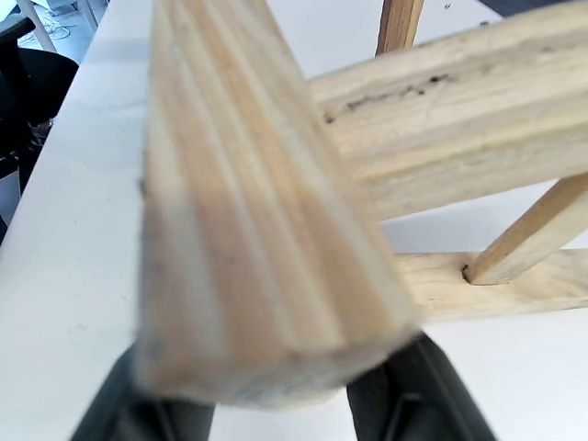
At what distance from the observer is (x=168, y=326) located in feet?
0.210

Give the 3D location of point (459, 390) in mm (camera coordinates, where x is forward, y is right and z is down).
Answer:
(59, 36, 32)

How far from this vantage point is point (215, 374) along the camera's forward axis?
60mm

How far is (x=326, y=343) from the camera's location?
2.44 inches

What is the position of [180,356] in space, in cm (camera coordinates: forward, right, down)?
(6.1, -2.4, 2.6)

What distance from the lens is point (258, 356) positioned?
0.200ft

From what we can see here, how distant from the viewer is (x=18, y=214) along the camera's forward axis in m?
0.216

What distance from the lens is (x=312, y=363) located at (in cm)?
6.4

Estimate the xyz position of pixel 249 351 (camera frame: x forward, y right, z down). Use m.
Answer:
(0.061, -0.009, 0.024)

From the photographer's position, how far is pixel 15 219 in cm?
21.3

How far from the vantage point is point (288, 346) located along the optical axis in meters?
0.061

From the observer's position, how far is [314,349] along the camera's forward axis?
6.2 cm
